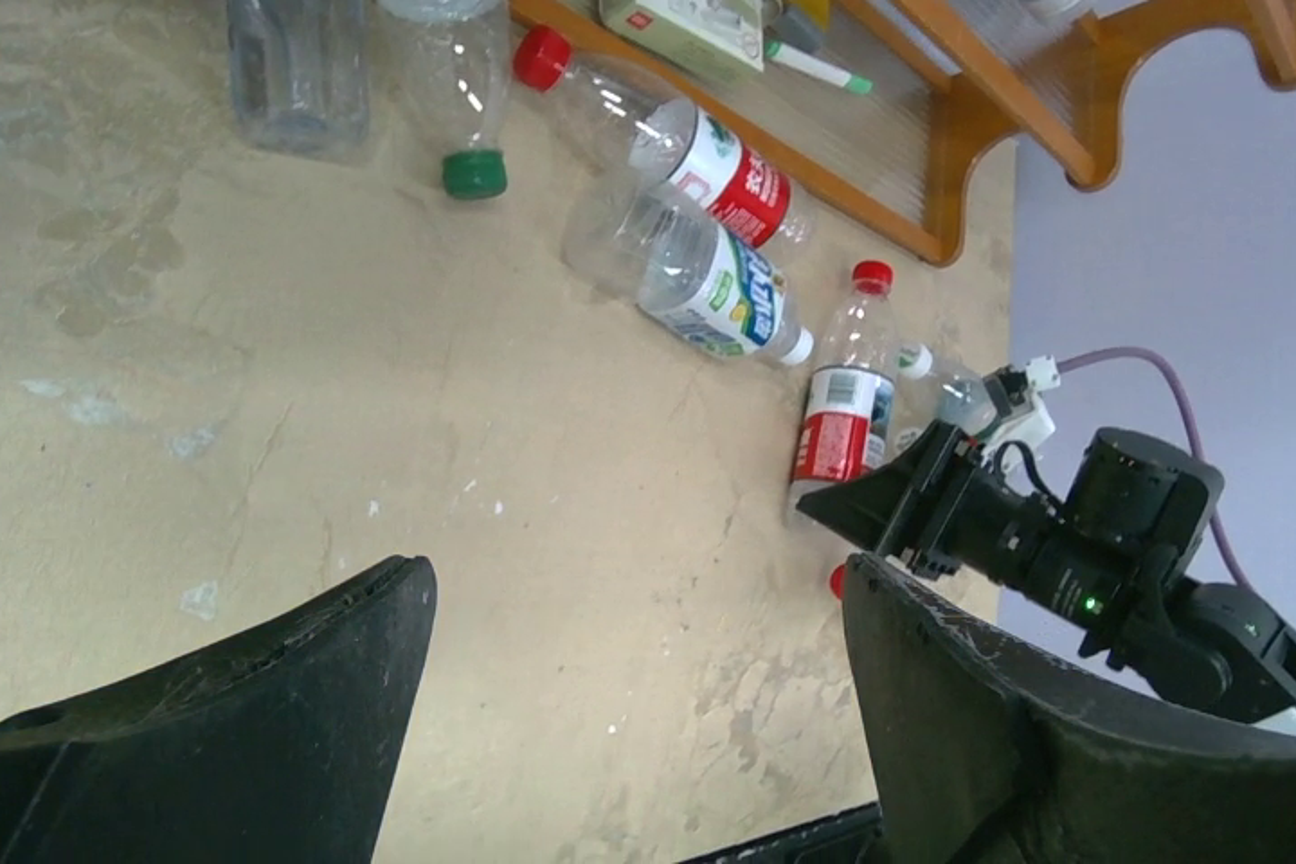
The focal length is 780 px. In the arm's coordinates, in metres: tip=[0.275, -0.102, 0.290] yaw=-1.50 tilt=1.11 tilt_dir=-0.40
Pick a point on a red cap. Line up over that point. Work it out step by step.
Red cap: pixel (544, 53)
Going straight down, the gripper lands at: (245, 526)
Gap right in the image ≈ 0.122 m
Gap up in the image ≈ 0.254 m
Image right, in the arm's axes = (cos(yaw), sin(yaw)) = (cos(-1.50), sin(-1.50)) = (0.071, -0.997)
Image up, in the arm's axes = (-sin(yaw), cos(yaw)) = (0.997, 0.071)
Move = gap right × image right + gap up × image up = 0.122 × (0.071, -0.997) + 0.254 × (0.997, 0.071) = (0.262, -0.104) m
Goal = tip + move = (0.275, -0.102) + (0.262, -0.104) = (0.537, -0.206) m
Length of the move = √(0.262² + (-0.104)²) = 0.282 m
Already lined up (within 0.02 m)? 0.282 ≥ 0.02, so no
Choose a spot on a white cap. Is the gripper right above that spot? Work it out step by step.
White cap: pixel (800, 351)
Going straight down, the gripper lands at: (245, 526)
Gap right in the image ≈ 0.341 m
Gap up in the image ≈ 0.119 m
Image right, in the arm's axes = (cos(yaw), sin(yaw)) = (cos(-1.50), sin(-1.50)) = (0.071, -0.997)
Image up, in the arm's axes = (-sin(yaw), cos(yaw)) = (0.997, 0.071)
Move = gap right × image right + gap up × image up = 0.341 × (0.071, -0.997) + 0.119 × (0.997, 0.071) = (0.143, -0.332) m
Goal = tip + move = (0.275, -0.102) + (0.143, -0.332) = (0.418, -0.434) m
Length of the move = √(0.143² + (-0.332)²) = 0.361 m
Lined up (within 0.02 m)? 0.361 ≥ 0.02, so no
